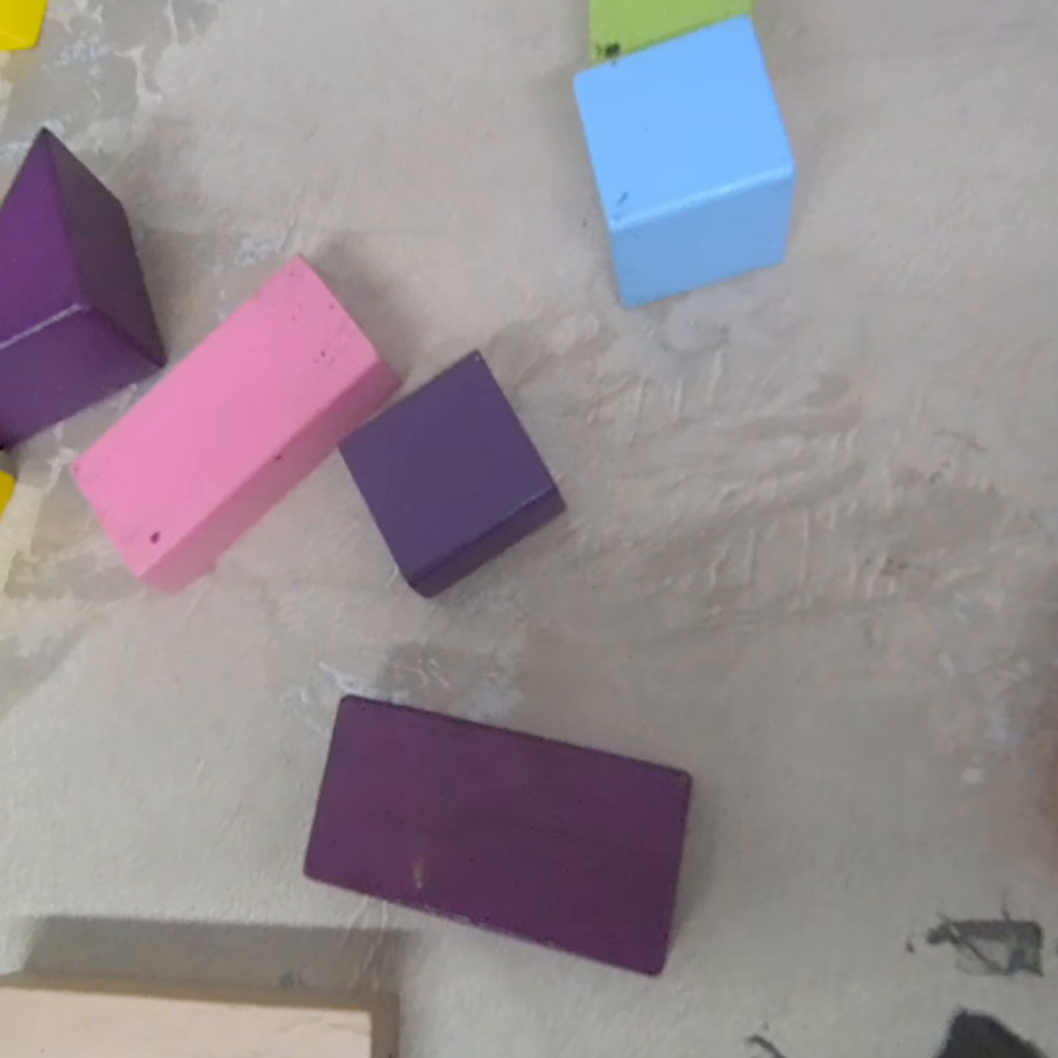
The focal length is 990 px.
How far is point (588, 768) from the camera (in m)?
0.159
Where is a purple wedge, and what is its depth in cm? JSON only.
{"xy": [43, 296], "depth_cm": 19.0}
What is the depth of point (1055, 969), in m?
0.148
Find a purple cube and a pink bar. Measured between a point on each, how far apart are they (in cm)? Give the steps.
Purple cube: pixel (449, 472), depth ~ 17.6 cm
Pink bar: pixel (233, 421), depth ~ 19.0 cm
Difference in the image plane ~ 4.3 cm
Depth difference = 19.0 - 17.6 = 1.4 cm
Distance = sqrt(difference in the image plane**2 + depth difference**2) = sqrt(4.3**2 + 1.4**2) = 4.5 cm
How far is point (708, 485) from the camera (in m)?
0.179
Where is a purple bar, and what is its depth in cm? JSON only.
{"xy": [497, 834], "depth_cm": 16.0}
